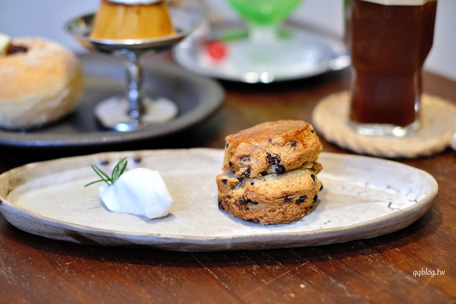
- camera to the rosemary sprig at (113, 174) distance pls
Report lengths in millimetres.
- I'd estimate 451 millimetres.
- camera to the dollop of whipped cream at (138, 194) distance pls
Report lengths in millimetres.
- I'd estimate 425 millimetres.
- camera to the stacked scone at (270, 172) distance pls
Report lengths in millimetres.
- I'd estimate 425 millimetres.
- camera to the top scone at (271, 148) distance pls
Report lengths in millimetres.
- I'd estimate 421 millimetres.
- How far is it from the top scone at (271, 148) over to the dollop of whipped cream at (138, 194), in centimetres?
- Around 8.0 centimetres.
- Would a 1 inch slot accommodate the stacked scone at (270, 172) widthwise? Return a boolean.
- false
